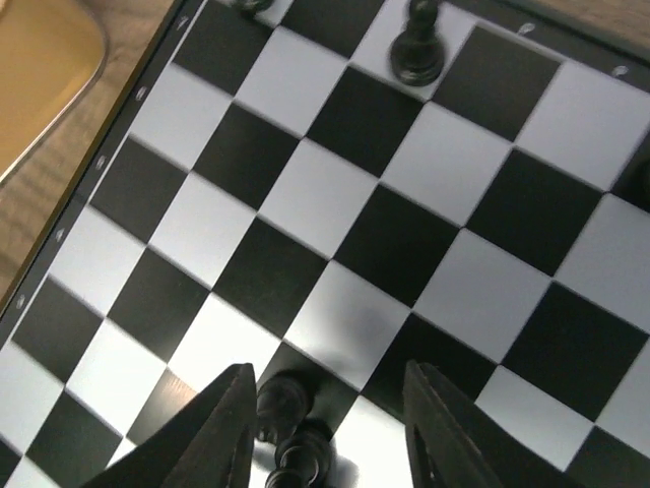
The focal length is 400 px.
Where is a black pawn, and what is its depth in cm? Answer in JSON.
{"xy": [416, 50], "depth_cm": 12.1}
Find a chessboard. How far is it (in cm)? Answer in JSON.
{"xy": [280, 207], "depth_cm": 14.1}
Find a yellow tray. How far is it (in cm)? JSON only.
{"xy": [53, 41], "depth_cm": 15.4}
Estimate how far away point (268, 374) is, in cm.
13.7
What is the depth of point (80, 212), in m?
0.157
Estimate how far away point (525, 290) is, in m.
0.124
